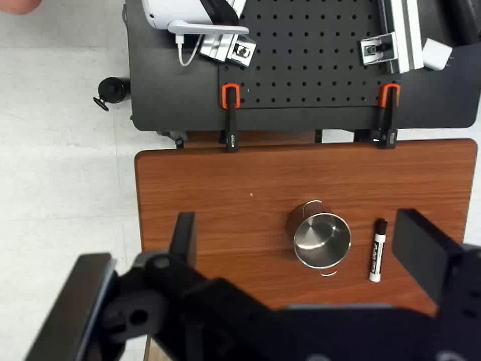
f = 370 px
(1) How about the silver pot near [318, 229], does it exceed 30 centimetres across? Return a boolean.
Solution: False
